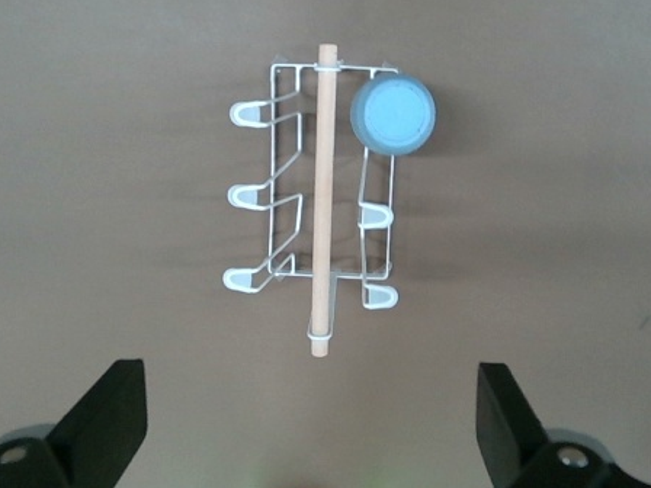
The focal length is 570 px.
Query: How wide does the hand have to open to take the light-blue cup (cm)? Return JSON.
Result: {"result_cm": 6.8}
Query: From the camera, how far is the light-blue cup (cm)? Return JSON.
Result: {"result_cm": 44.0}
